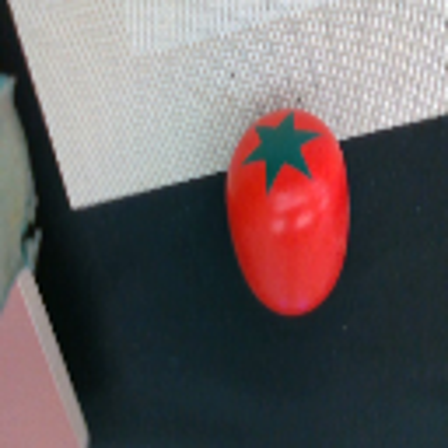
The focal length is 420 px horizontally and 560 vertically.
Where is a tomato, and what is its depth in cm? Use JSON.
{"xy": [288, 211], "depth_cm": 16.1}
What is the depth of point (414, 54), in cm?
17.4
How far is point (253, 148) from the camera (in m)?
0.171
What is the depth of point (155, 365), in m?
0.240
